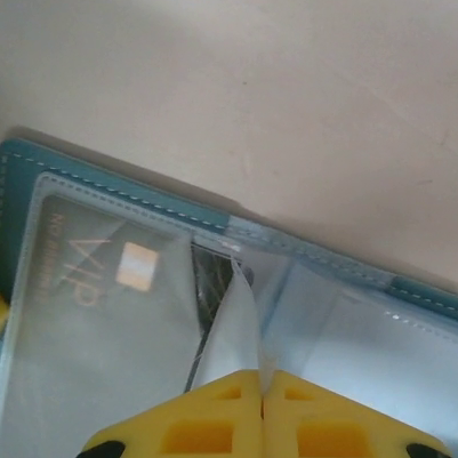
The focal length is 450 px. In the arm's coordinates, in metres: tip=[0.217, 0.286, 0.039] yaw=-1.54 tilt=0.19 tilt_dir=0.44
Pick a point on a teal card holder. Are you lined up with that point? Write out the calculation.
Teal card holder: pixel (7, 192)
Where the gripper would land: (271, 336)
Error right in the picture ≈ -0.069 m
Error up in the picture ≈ 0.036 m
Picture right, in the arm's axes = (cos(yaw), sin(yaw)) = (cos(-1.54), sin(-1.54)) = (0.031, -1.000)
Picture up, in the arm's axes = (-sin(yaw), cos(yaw)) = (1.000, 0.031)
Move = error right × picture right + error up × picture up = -0.069 × (0.031, -1.000) + 0.036 × (1.000, 0.031) = (0.034, 0.070) m
Target = tip + move = (0.217, 0.286) + (0.034, 0.070) = (0.251, 0.356) m
Length of the move = √(0.034² + 0.070²) = 0.078 m
Lined up (within 0.02 m)? 0.078 ≥ 0.02, so no
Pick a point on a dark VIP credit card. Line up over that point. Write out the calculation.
Dark VIP credit card: pixel (112, 289)
Where the gripper would land: (271, 336)
Error right in the picture ≈ -0.043 m
Error up in the picture ≈ 0.010 m
Picture right, in the arm's axes = (cos(yaw), sin(yaw)) = (cos(-1.54), sin(-1.54)) = (0.031, -1.000)
Picture up, in the arm's axes = (-sin(yaw), cos(yaw)) = (1.000, 0.031)
Move = error right × picture right + error up × picture up = -0.043 × (0.031, -1.000) + 0.010 × (1.000, 0.031) = (0.009, 0.043) m
Target = tip + move = (0.217, 0.286) + (0.009, 0.043) = (0.226, 0.329) m
Length of the move = √(0.009² + 0.043²) = 0.044 m
Lined up to begin with (within 0.02 m)? 0.044 ≥ 0.02, so no
